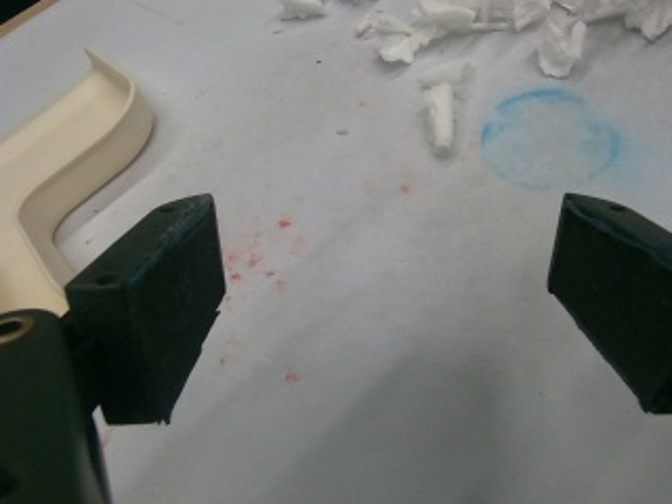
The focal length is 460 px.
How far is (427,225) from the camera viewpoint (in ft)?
0.493

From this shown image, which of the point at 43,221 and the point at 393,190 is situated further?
the point at 43,221

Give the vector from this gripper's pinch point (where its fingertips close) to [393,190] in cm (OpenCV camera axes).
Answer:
(1.0, -1.8, 5.5)

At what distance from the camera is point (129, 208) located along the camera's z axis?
200 mm

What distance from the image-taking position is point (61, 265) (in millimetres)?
178

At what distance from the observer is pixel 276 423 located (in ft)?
0.422

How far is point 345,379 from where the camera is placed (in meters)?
0.130

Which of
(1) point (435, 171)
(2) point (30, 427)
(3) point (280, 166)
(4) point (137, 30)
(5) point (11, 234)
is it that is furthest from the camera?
(4) point (137, 30)

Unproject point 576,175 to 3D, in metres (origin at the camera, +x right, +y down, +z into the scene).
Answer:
(0.079, -0.025, 0.144)

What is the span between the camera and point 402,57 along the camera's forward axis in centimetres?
20.3

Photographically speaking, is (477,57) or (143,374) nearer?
(143,374)

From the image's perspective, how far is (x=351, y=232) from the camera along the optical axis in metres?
0.158

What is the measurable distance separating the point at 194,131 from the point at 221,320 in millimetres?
106

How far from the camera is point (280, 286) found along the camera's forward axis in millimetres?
154

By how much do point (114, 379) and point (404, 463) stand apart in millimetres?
73

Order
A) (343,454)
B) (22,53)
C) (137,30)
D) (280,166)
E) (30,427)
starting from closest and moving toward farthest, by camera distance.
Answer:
(30,427), (343,454), (280,166), (137,30), (22,53)

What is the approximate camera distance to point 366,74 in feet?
0.671

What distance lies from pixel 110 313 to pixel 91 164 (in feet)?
0.510

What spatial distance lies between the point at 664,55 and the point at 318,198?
139 mm

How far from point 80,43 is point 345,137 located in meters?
0.235

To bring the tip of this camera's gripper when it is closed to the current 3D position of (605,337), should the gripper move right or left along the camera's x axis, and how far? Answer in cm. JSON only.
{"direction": "right", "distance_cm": 4.0}

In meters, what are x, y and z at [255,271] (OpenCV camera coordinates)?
(-0.028, 0.007, 0.161)

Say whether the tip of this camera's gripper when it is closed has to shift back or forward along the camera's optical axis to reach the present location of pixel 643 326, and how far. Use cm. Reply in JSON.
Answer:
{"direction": "back", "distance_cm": 3.4}

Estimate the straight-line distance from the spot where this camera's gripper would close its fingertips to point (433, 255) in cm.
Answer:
4.2

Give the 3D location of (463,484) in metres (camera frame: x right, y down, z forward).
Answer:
(0.030, 0.055, 0.107)

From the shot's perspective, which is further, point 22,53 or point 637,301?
point 22,53

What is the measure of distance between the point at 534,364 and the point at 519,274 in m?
0.028
